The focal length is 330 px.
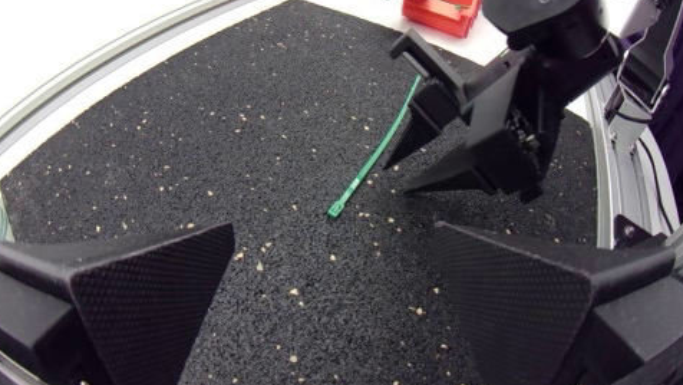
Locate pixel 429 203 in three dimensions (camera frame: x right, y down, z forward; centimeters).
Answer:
(7.9, 1.1, 28.4)

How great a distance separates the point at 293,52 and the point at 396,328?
0.369m

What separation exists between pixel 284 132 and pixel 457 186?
0.577 ft

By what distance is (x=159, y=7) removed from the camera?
1.439ft

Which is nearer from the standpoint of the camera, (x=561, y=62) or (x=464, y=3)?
(x=561, y=62)

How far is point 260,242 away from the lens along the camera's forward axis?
0.811 feet

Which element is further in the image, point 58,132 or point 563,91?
point 58,132

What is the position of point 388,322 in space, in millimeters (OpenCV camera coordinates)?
(33, 93, 218)

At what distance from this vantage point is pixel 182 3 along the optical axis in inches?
18.41

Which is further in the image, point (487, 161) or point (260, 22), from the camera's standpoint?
point (260, 22)

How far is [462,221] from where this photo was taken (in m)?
0.275

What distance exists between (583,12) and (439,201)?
0.212m

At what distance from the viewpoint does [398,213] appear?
27.5 cm

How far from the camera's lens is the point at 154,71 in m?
0.371

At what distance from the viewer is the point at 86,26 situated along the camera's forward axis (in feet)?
1.107

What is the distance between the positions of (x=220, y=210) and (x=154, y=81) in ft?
0.766

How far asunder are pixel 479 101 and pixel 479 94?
0.020m

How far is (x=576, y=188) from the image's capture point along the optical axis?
310 mm

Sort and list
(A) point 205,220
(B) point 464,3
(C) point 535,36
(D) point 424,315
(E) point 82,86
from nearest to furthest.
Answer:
(C) point 535,36 → (D) point 424,315 → (A) point 205,220 → (E) point 82,86 → (B) point 464,3

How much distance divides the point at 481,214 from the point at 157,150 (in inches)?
12.62

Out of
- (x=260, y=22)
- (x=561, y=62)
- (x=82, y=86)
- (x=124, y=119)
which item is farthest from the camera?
(x=260, y=22)

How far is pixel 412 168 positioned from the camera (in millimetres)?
307

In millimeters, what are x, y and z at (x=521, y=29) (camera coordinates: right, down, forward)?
(74, -63, 105)
